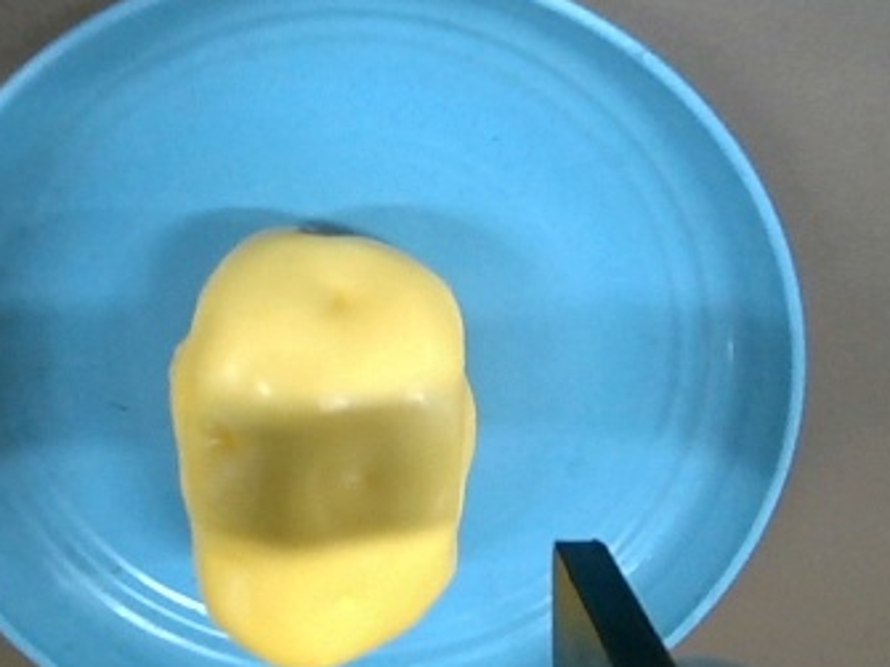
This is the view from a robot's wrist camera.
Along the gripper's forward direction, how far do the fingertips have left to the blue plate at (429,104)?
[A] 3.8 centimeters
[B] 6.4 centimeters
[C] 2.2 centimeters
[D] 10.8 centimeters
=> [B] 6.4 centimeters
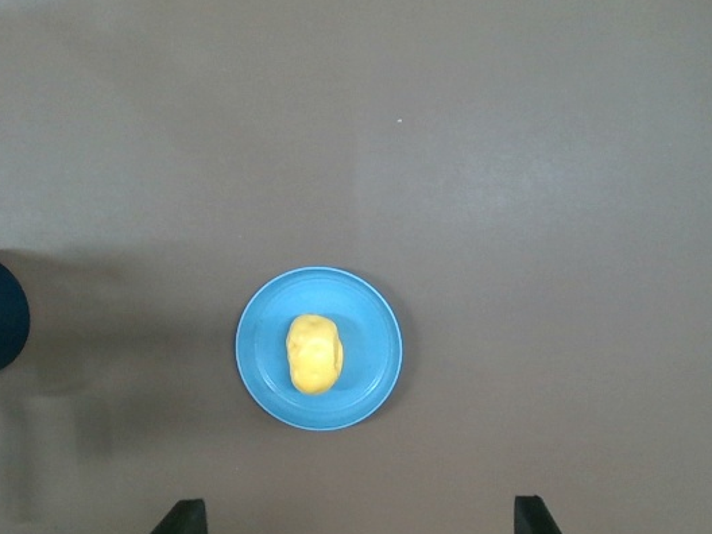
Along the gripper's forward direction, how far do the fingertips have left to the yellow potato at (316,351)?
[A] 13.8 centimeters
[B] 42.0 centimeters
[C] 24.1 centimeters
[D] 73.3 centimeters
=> [B] 42.0 centimeters
